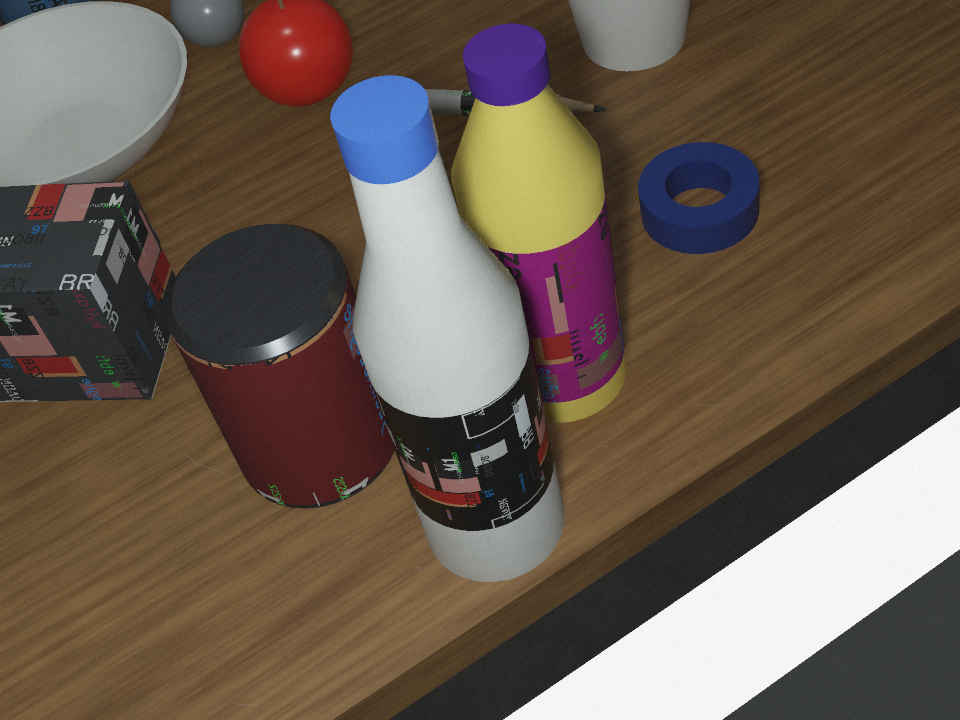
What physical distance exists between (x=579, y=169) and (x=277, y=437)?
16.4 centimetres

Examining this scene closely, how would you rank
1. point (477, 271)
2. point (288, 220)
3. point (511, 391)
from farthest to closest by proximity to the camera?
point (288, 220) > point (511, 391) > point (477, 271)

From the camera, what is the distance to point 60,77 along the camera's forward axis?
822 millimetres

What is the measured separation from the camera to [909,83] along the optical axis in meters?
0.723

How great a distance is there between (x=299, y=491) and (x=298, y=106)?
0.885 ft

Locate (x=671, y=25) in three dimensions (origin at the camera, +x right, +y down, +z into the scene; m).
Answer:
(0.102, -0.178, 0.744)

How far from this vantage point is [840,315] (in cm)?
63.5

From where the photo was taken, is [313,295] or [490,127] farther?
[313,295]

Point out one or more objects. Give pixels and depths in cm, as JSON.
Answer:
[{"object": "can", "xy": [281, 362], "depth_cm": 53.5}, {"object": "bowl", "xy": [85, 91], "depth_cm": 82.1}]

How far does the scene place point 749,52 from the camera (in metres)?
0.758

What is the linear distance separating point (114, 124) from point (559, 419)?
344mm

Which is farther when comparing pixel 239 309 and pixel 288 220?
pixel 288 220

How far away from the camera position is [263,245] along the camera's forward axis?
565mm

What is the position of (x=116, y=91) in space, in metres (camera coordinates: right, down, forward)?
(-0.213, -0.157, 0.817)

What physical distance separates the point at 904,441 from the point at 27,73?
1.132 metres

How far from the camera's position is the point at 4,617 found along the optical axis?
1.984 ft

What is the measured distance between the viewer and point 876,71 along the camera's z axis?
0.733 m

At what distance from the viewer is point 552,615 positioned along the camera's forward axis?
155.0cm
